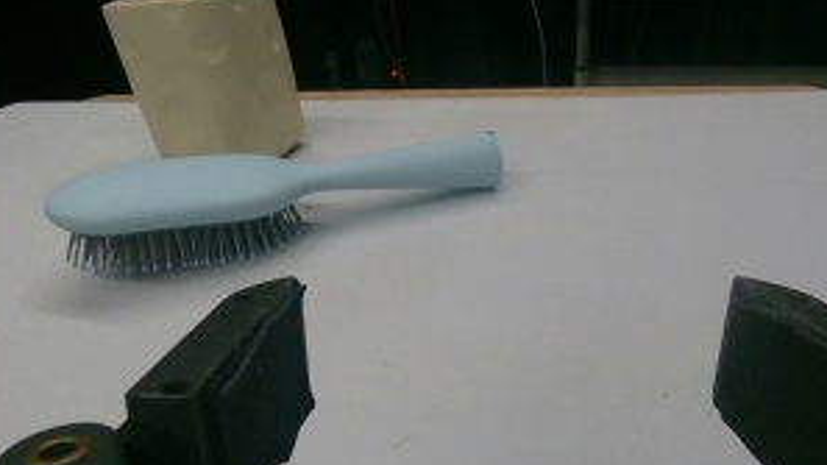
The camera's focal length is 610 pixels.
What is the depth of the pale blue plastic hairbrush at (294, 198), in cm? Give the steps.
Actual size ≈ 20.6 cm
Edges: (62, 228), (498, 173)
Size in the image = √((498 − 62)² + (228 − 173)²) = 439 px
Depth = focal length × actual size ÷ size in the image = 610 × 20.6 ÷ 439 = 28.6 cm
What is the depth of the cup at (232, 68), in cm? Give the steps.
Actual size ≈ 9.4 cm
Edges: (136, 91), (288, 56)
Size in the image = √((288 − 136)² + (91 − 56)²) = 156 px
Depth = focal length × actual size ÷ size in the image = 610 × 9.4 ÷ 156 = 36.8 cm
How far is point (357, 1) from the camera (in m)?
1.85
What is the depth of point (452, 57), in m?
1.74
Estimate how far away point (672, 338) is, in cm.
21.6
